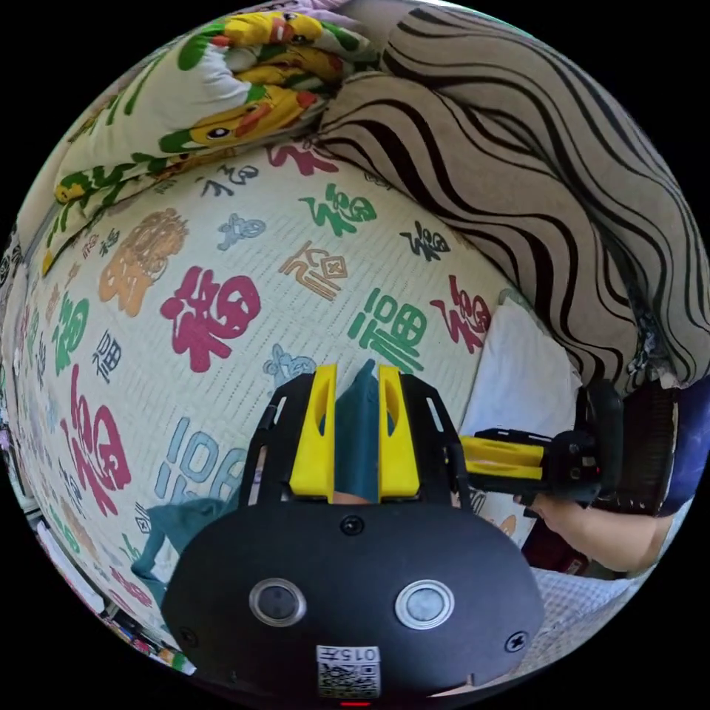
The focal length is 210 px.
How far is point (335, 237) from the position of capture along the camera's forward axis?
253 mm

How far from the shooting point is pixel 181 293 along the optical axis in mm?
191

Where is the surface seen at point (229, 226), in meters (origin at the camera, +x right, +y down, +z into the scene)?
(-0.176, -0.187, 0.217)

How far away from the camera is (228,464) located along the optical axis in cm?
18.0

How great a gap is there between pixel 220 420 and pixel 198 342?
0.293 feet

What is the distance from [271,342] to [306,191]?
25.0 centimetres

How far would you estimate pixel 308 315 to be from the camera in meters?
0.227

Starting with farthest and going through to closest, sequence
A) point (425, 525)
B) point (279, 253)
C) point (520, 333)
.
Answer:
point (520, 333)
point (279, 253)
point (425, 525)

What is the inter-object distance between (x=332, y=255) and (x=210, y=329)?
0.174 meters

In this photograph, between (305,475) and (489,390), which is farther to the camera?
(489,390)

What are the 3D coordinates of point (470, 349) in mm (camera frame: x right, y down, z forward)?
(167, -19, 280)

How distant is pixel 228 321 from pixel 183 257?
13.0 cm

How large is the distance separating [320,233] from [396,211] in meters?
0.141

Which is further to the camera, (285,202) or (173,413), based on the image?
(285,202)

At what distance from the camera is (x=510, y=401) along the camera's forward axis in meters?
0.269

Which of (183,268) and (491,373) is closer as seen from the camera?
(183,268)

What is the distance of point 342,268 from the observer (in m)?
0.248

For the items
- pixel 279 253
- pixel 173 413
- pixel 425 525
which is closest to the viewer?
pixel 425 525

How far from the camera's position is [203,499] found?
163 mm

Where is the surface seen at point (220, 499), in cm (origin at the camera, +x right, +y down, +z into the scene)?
(-15.1, 15.1, 16.9)

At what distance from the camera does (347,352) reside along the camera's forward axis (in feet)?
0.759

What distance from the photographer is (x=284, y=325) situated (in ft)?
0.718

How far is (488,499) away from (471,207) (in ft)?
1.561
